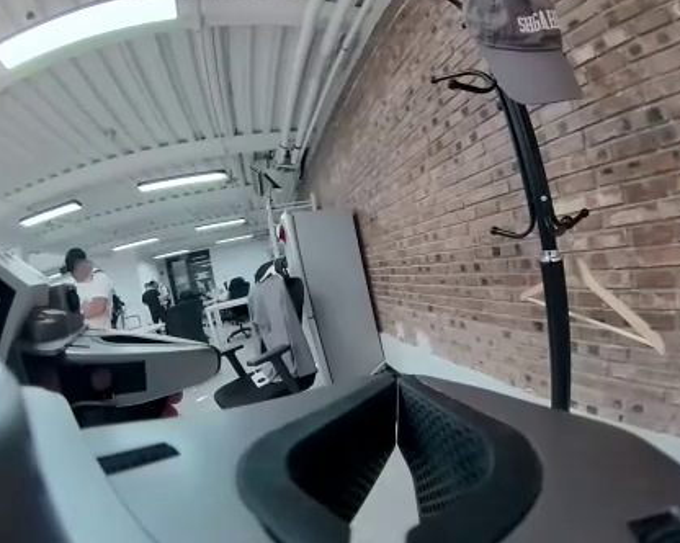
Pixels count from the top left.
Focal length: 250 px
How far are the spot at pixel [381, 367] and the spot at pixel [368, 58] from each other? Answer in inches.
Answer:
Just about 98.8 inches.
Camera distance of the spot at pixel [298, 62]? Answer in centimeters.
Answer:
Roughly 153.4 centimeters from the viewpoint.
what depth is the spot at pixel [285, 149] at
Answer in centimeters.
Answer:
The camera is 295.1 centimeters from the spot at pixel [285, 149].
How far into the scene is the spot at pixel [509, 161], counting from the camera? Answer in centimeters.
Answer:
69.8 centimeters or so.
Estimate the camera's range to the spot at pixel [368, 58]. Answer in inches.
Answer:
The camera is 56.6 inches from the spot at pixel [368, 58].
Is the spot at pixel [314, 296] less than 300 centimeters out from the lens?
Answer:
Yes
